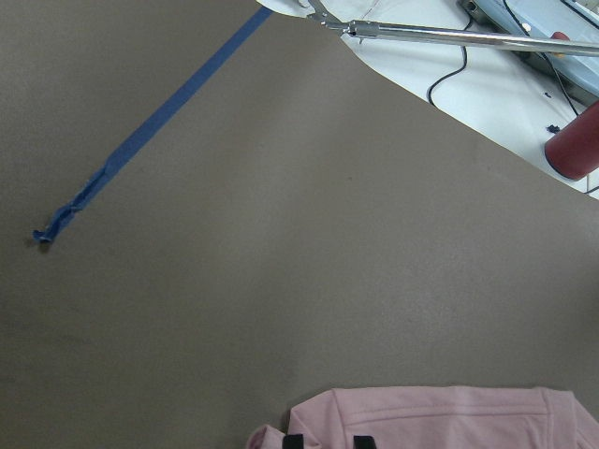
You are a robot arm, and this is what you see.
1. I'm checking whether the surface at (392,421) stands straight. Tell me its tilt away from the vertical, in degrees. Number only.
89
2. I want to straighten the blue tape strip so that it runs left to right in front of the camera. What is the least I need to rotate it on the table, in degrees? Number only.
66
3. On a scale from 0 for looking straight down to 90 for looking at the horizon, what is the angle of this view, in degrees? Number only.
35
